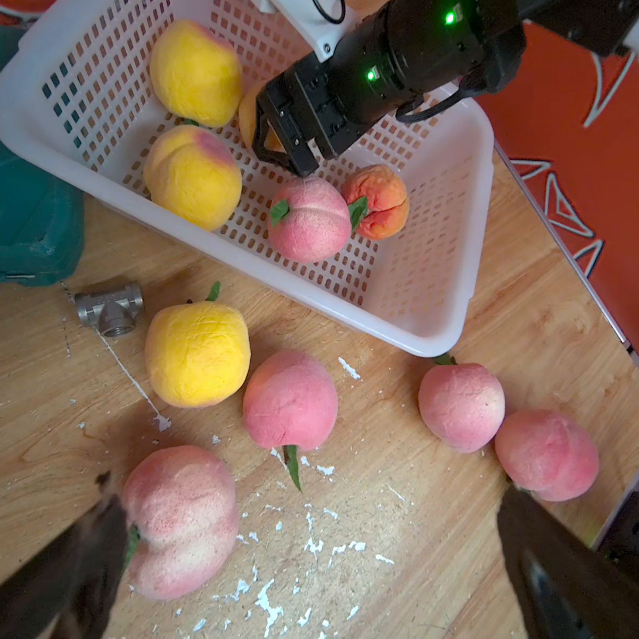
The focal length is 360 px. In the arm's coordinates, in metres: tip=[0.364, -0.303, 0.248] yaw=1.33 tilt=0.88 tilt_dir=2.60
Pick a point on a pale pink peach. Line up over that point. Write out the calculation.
Pale pink peach: at (181, 519)
Spot straight below the gripper: (216, 476)
Gap right in the image ≈ -0.021 m
Gap up in the image ≈ -0.022 m
Image right, in the arm's axes = (cos(yaw), sin(yaw)) = (cos(1.33), sin(1.33)) = (0.238, 0.971)
Image up, in the arm's axes = (-sin(yaw), cos(yaw)) = (-0.971, 0.238)
Move = gap right × image right + gap up × image up = -0.021 × (0.238, 0.971) + (-0.022) × (-0.971, 0.238) = (0.016, -0.026) m
Target = tip + move = (0.364, -0.303) + (0.016, -0.026) = (0.380, -0.329) m
Length of the move = √(0.016² + (-0.026)²) = 0.031 m
Already lined up (within 0.02 m)? 0.031 ≥ 0.02, so no
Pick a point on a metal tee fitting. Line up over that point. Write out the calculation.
Metal tee fitting: at (111, 312)
Spot straight below the gripper: (216, 476)
Gap right in the image ≈ -0.087 m
Gap up in the image ≈ 0.112 m
Image right, in the arm's axes = (cos(yaw), sin(yaw)) = (cos(1.33), sin(1.33)) = (0.238, 0.971)
Image up, in the arm's axes = (-sin(yaw), cos(yaw)) = (-0.971, 0.238)
Move = gap right × image right + gap up × image up = -0.087 × (0.238, 0.971) + 0.112 × (-0.971, 0.238) = (-0.129, -0.058) m
Target = tip + move = (0.364, -0.303) + (-0.129, -0.058) = (0.235, -0.361) m
Length of the move = √((-0.129)² + (-0.058)²) = 0.141 m
Already lined up (within 0.02 m)? 0.141 ≥ 0.02, so no
